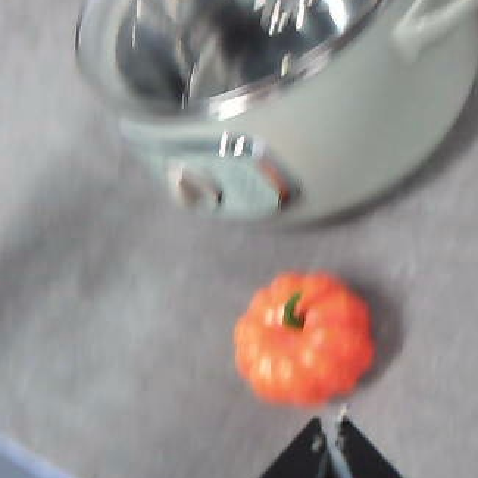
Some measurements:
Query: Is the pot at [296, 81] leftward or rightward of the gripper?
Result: Left, judging by the image.
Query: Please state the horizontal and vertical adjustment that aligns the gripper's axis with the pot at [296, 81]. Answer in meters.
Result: To line the gripper up with the pot at [296, 81] in its own frame, it should move 0.016 meters to the left and 0.057 meters up.
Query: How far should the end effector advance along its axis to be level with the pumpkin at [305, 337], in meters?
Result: 0.229 meters ahead.
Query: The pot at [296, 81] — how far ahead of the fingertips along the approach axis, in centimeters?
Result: Close to 24.3 centimeters.
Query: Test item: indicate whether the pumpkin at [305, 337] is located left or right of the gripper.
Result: The answer is left.
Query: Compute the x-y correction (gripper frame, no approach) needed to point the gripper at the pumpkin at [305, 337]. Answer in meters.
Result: Shift 0.013 meters to the left and 0.080 meters down.
